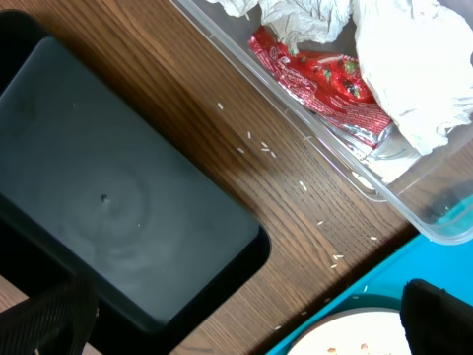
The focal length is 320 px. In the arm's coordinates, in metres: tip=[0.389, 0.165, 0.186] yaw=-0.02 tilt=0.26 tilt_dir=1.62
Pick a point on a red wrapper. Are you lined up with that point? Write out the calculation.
Red wrapper: at (318, 77)
Going straight down, the gripper lands at: (253, 174)
Gap right in the image: about 0.047 m
Gap up in the image: about 0.079 m
Image right, in the arm's axes = (cos(yaw), sin(yaw)) = (cos(-0.02), sin(-0.02)) = (1.000, -0.020)
Image up, in the arm's axes = (-sin(yaw), cos(yaw)) = (0.020, 1.000)
Move = gap right * image right + gap up * image up = 0.047 * (1.000, -0.020) + 0.079 * (0.020, 1.000) = (0.049, 0.078) m
Goal = tip + move = (0.389, 0.165) + (0.049, 0.078) = (0.438, 0.243) m
Distance to move = sqrt(0.049^2 + 0.078^2) = 0.092 m
Lined up (within 0.02 m)? 0.092 >= 0.02, so no
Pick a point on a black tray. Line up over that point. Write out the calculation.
Black tray: at (35, 267)
Going straight down, the gripper lands at: (253, 174)
Gap right in the image: about -0.204 m
Gap up in the image: about -0.090 m
Image right, in the arm's axes = (cos(yaw), sin(yaw)) = (cos(-0.02), sin(-0.02)) = (1.000, -0.020)
Image up, in the arm's axes = (-sin(yaw), cos(yaw)) = (0.020, 1.000)
Move = gap right * image right + gap up * image up = -0.204 * (1.000, -0.020) + (-0.090) * (0.020, 1.000) = (-0.206, -0.086) m
Goal = tip + move = (0.389, 0.165) + (-0.206, -0.086) = (0.183, 0.079) m
Distance to move = sqrt((-0.206)^2 + (-0.086)^2) = 0.223 m
Already lined up (within 0.02 m)? 0.223 >= 0.02, so no
